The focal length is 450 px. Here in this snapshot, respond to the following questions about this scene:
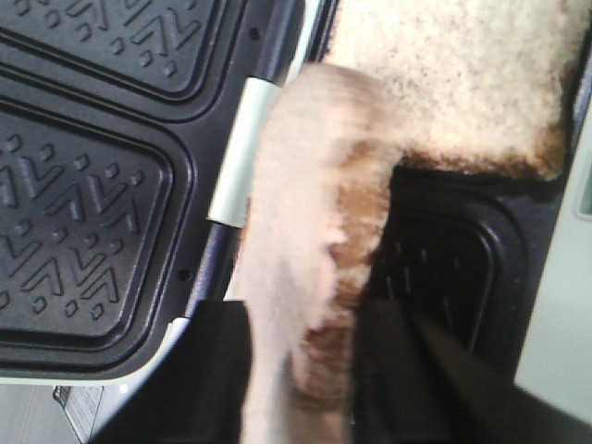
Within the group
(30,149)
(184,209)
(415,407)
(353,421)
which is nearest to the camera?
(415,407)

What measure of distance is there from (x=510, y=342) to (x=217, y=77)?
178mm

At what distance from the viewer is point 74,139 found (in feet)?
0.673

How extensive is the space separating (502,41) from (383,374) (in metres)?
0.117

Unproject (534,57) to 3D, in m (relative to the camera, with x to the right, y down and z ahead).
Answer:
(0.073, -0.046, 0.139)

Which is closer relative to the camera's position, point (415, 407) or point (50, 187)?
point (415, 407)

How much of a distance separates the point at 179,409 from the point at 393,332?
0.047 metres

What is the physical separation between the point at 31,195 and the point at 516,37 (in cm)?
19.7

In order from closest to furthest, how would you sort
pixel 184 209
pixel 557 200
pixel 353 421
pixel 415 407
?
pixel 415 407
pixel 353 421
pixel 557 200
pixel 184 209

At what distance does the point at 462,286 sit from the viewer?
0.498ft

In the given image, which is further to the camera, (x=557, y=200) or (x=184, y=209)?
(x=184, y=209)

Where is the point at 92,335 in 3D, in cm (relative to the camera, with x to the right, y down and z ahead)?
(-9.4, 5.8, 21.5)

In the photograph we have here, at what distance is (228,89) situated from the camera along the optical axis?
235 millimetres

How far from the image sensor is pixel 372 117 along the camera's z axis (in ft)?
0.420

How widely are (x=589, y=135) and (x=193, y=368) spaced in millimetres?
122

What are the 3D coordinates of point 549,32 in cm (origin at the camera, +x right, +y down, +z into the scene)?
(7.7, -5.3, 13.8)

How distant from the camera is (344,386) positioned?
113 mm

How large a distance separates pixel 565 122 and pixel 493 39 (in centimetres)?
3.7

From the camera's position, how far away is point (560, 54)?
135mm

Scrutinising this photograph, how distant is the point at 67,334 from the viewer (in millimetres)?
209

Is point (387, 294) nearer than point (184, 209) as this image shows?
Yes

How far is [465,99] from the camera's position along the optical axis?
0.151 meters

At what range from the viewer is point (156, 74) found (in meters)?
0.221
